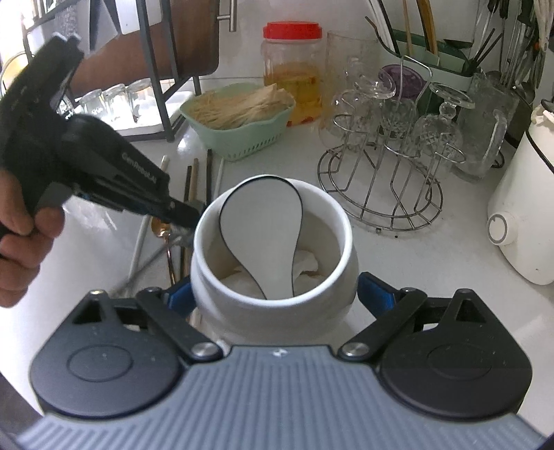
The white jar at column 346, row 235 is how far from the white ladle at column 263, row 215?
About 4.0 centimetres.
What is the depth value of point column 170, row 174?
Point column 170, row 174 sits about 32.5 centimetres away.
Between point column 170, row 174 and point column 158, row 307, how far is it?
28.8 centimetres or so.
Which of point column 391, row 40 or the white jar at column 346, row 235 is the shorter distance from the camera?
The white jar at column 346, row 235 is nearer the lens.
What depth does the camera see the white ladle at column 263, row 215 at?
The white ladle at column 263, row 215 sits about 11.8 centimetres away.
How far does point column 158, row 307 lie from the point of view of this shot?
Somewhere near 7.3 centimetres.
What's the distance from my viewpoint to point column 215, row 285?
It's 8.6 centimetres away.
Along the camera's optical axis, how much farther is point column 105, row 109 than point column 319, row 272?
Depth difference is 27.3 centimetres.
